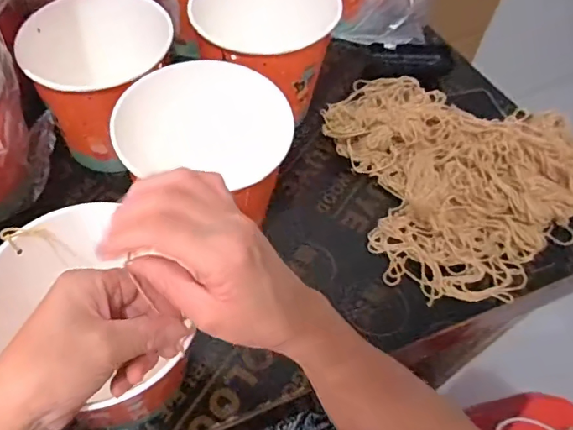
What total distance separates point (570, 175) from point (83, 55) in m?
0.542

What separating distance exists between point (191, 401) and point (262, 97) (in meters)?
0.289

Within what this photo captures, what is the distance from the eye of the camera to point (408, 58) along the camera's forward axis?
71.6 centimetres

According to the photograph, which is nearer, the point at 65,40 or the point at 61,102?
the point at 61,102

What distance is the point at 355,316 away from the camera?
0.481 m

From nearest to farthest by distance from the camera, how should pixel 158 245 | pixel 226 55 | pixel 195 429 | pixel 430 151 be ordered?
pixel 158 245 < pixel 195 429 < pixel 226 55 < pixel 430 151

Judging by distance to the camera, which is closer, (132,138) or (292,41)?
(132,138)

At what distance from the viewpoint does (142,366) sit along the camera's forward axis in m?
0.276

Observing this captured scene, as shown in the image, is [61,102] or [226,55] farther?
[226,55]

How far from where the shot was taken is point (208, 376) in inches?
16.62

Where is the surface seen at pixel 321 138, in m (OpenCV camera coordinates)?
(0.037, -0.091, 0.611)

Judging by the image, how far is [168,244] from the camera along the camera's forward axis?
244mm

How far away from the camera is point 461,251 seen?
523mm

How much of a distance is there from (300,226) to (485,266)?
7.51 inches

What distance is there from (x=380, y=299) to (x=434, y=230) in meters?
0.096

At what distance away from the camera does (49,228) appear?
0.351 meters

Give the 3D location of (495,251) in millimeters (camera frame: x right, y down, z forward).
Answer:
(209, 42, 534)

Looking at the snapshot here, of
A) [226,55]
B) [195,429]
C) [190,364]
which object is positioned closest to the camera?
[195,429]

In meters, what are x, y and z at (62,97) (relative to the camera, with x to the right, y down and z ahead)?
(-0.226, -0.118, 0.458)

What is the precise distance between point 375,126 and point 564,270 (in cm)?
24.1

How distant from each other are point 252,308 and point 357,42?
0.559 metres

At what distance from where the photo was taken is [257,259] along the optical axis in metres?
0.259

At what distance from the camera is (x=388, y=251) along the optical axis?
1.720ft
